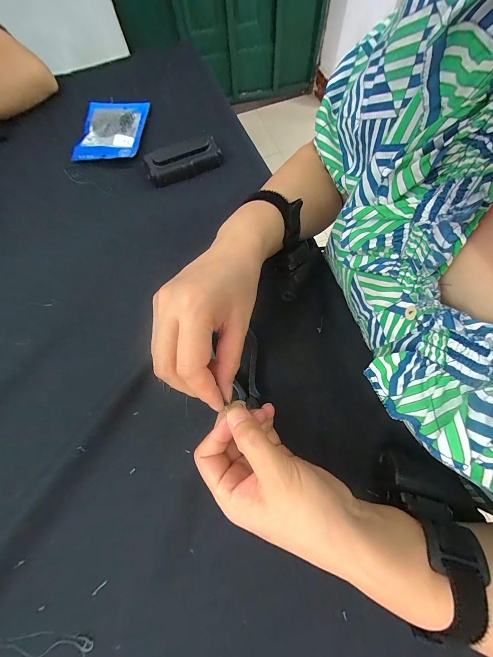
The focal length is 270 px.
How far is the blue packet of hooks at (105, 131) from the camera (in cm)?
42.9
